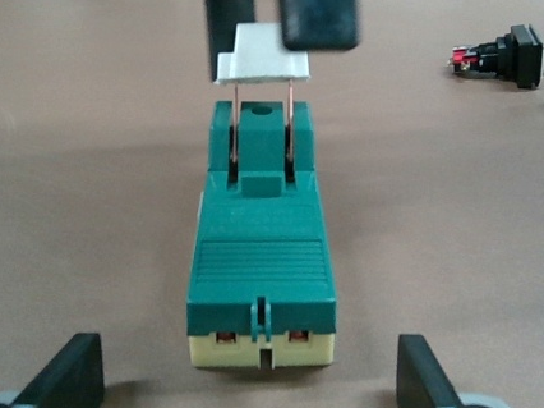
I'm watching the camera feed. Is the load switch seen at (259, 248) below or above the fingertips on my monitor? Above
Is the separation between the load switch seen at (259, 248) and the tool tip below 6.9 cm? Yep
